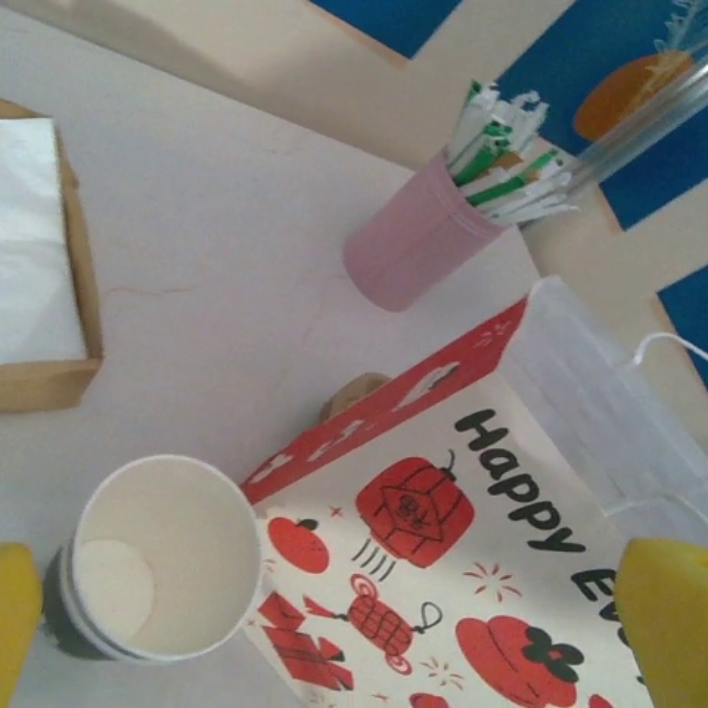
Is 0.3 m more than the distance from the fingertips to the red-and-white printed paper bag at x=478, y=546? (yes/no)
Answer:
Yes
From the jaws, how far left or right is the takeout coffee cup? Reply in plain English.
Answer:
Just about 0.089 m to the left.
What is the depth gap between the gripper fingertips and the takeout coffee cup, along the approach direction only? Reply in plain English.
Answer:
Something like 0.178 m.
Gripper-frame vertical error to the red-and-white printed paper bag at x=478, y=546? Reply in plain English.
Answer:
It's 0.104 m down in the gripper's frame.
